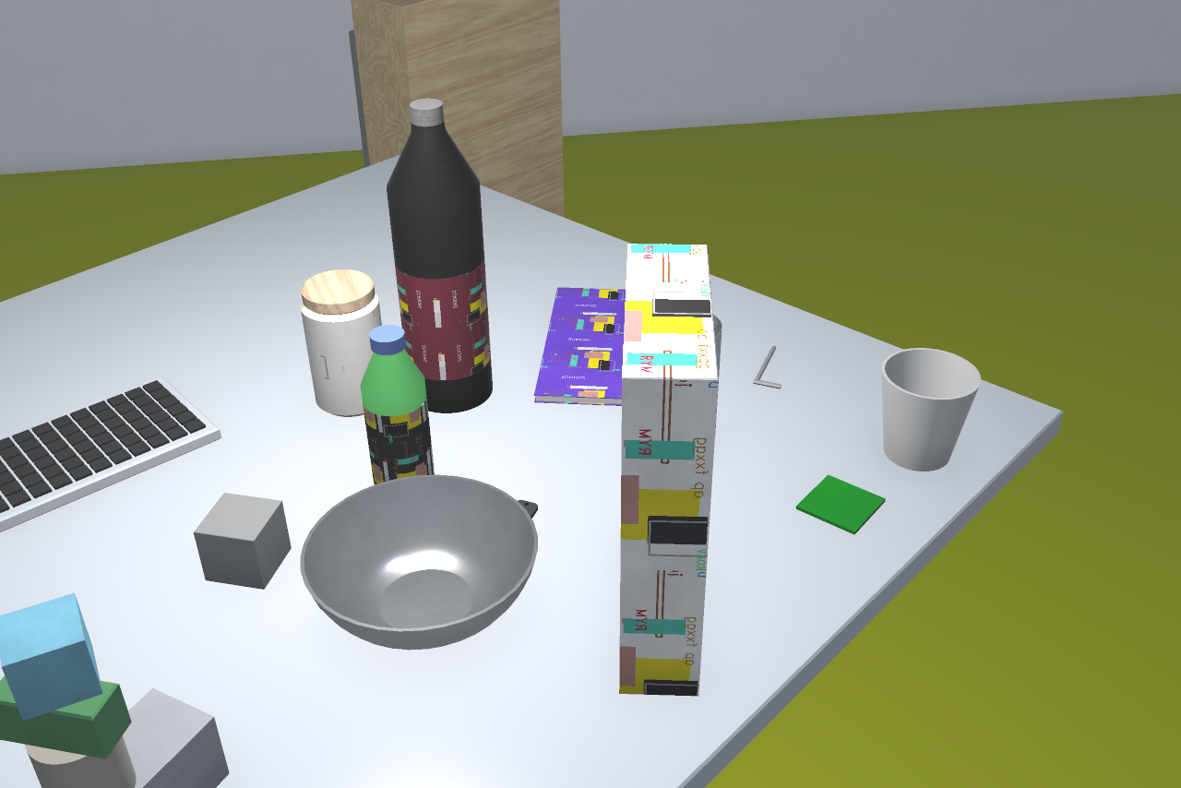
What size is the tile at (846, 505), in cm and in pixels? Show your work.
Actual size ≈ 5.9 cm
Edge pixels: (811, 491), (870, 516)
Size in pixels = √((870 - 811)² + (516 - 491)²) = 64 px
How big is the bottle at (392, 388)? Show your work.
Actual size ≈ 14.1 cm
Edge pixels: (385, 325), (404, 476)
Size in pixels = √((404 - 385)² + (476 - 325)²) = 152 px
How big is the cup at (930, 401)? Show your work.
Actual size ≈ 11.7 cm
Edge pixels: (930, 349), (930, 471)
Size in pixels = 471 - 349 = 122 px
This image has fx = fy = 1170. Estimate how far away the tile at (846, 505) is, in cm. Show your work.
Distance = focal length × actual size / size in pixels = 1170 × 5.9 / 64 = 107.9 cm
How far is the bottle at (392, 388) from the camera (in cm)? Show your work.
Distance = focal length × actual size / size in pixels = 1170 × 14.1 / 152 = 108.5 cm
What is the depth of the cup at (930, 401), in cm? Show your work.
Distance = focal length × actual size / size in pixels = 1170 × 11.7 / 122 = 112.2 cm
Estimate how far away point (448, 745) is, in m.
0.846
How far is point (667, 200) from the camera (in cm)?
338.0
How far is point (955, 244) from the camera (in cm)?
313.2
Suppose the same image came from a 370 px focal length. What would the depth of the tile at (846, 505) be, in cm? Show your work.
Distance = focal length × actual size / size in pixels = 370 × 5.9 / 64 = 34.1 cm
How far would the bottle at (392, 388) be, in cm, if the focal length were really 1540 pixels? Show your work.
Distance = focal length × actual size / size in pixels = 1540 × 14.1 / 152 = 142.9 cm
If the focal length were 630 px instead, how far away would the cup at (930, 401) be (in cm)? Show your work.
Distance = focal length × actual size / size in pixels = 630 × 11.7 / 122 = 60.4 cm
